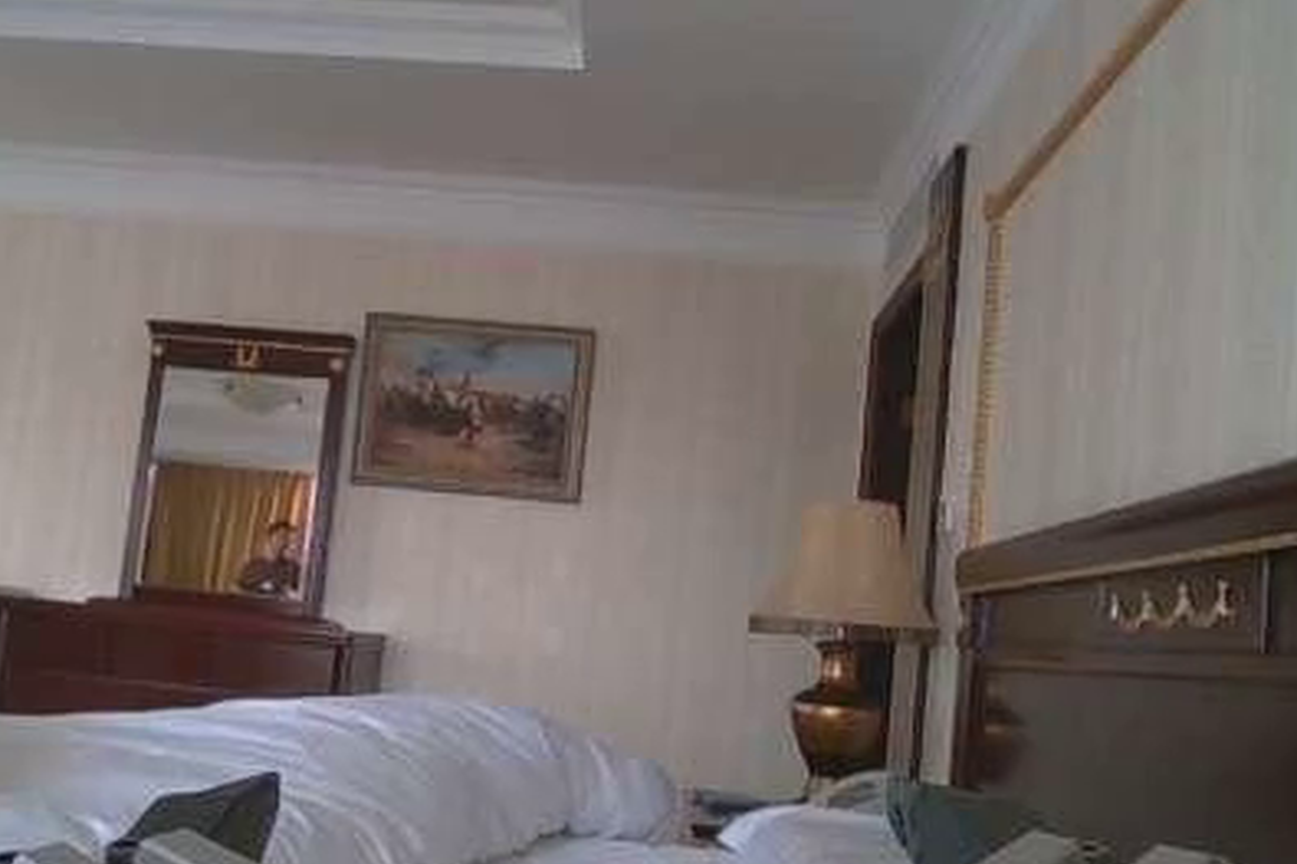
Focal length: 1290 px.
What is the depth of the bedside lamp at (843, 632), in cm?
286.9
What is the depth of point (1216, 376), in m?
1.554
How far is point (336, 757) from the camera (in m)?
1.605
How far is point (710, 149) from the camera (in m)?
3.908
